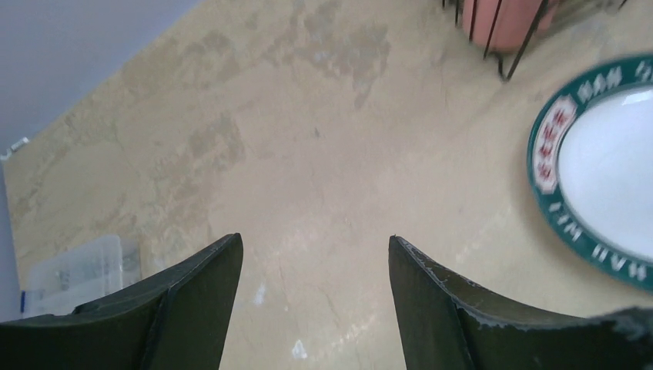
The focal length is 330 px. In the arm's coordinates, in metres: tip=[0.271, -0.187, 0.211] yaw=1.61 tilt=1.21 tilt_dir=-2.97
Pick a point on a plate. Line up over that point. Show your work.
Plate: pixel (591, 140)
Where the gripper would land: (387, 276)
Gap right in the picture ≈ 0.189 m
Gap up in the picture ≈ 0.110 m
Picture right, in the arm's axes = (cos(yaw), sin(yaw)) = (cos(1.61), sin(1.61)) = (-0.039, 0.999)
Picture up, in the arm's axes = (-sin(yaw), cos(yaw)) = (-0.999, -0.039)
Move = gap right × picture right + gap up × picture up = 0.189 × (-0.039, 0.999) + 0.110 × (-0.999, -0.039) = (-0.117, 0.185) m
Goal = tip + move = (0.271, -0.187) + (-0.117, 0.185) = (0.154, -0.002) m
Distance to move = √((-0.117)² + 0.185²) = 0.219 m
Lined up already (within 0.02 m)? 0.219 ≥ 0.02, so no
